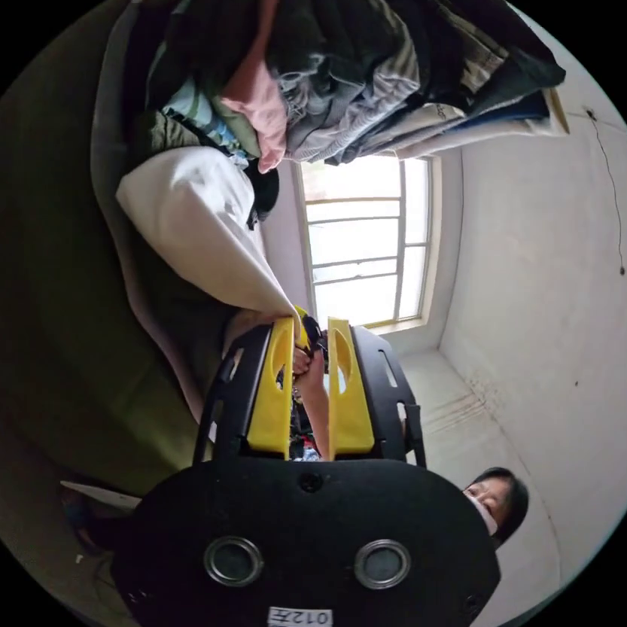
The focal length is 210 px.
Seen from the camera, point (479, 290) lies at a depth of two hundred seventy-six centimetres.
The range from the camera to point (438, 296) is three hundred forty centimetres.
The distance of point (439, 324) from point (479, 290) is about one hundred twelve centimetres.
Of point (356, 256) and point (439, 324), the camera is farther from point (439, 324).
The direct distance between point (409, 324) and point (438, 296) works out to seventy-four centimetres.
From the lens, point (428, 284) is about three hundred forty-two centimetres away.
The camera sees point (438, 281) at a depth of three hundred twenty-six centimetres.
